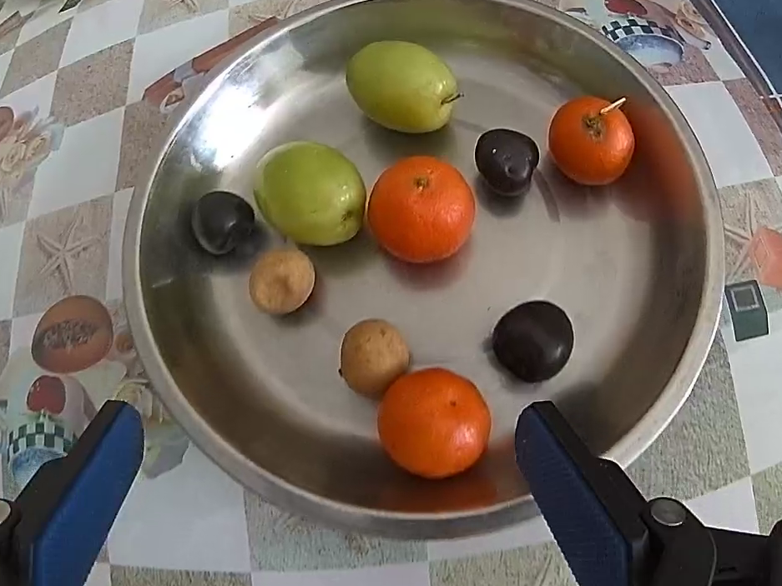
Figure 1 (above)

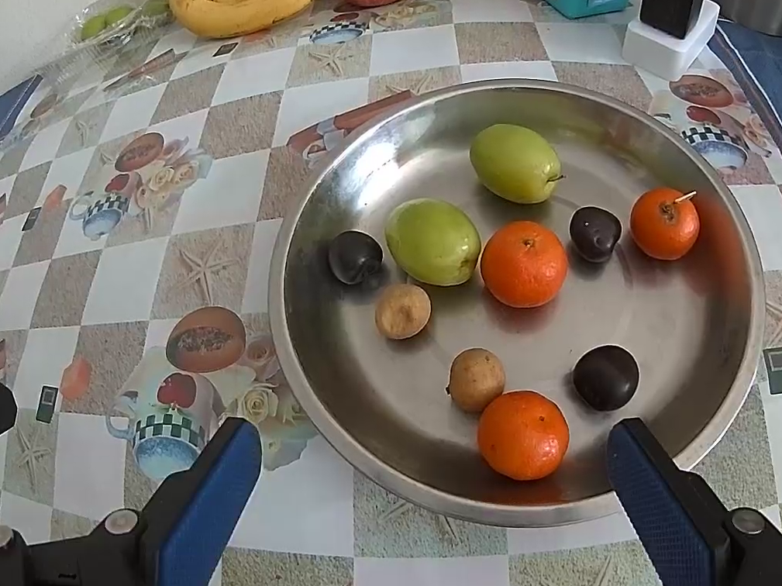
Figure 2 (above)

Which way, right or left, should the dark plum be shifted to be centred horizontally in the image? Left
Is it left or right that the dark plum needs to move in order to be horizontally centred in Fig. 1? Right
